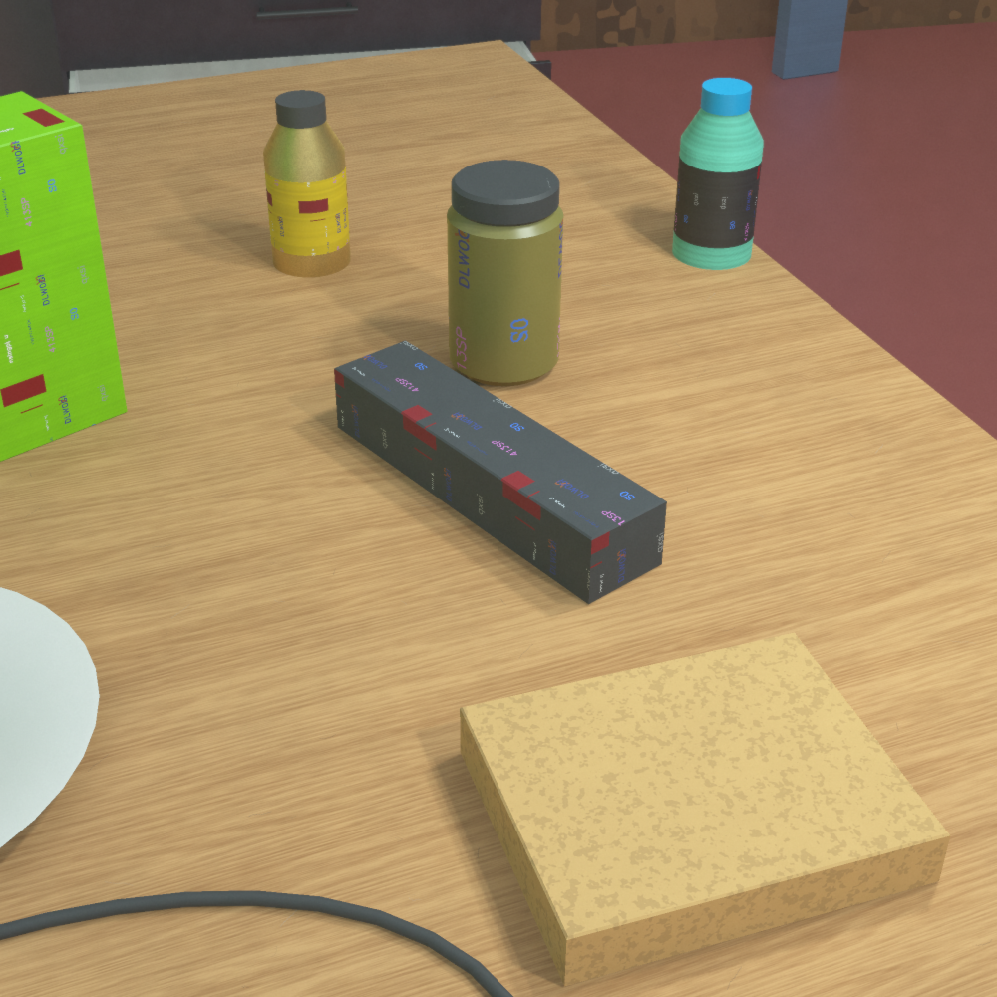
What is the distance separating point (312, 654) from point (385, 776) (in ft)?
0.268

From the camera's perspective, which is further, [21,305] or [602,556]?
[21,305]

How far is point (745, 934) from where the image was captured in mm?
536

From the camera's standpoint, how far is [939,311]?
2466 millimetres

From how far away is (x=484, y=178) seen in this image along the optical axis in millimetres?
807

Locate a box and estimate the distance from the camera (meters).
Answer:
[502,470], 0.713 meters

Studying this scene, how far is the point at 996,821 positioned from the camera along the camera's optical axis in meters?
0.583

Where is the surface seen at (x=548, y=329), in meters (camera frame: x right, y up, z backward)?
(0.028, 0.093, -0.835)

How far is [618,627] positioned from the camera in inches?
26.67

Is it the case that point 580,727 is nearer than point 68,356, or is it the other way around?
point 580,727

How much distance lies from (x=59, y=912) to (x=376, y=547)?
24.4cm

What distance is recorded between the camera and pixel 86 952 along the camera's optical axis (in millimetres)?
531

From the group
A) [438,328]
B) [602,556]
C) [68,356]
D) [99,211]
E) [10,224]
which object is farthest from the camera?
[99,211]

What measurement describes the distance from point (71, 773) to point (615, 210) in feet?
1.983

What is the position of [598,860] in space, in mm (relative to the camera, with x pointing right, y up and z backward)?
(35, -127, -532)

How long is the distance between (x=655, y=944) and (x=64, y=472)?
0.411 m

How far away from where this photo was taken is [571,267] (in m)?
0.972

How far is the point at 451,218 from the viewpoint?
810 millimetres
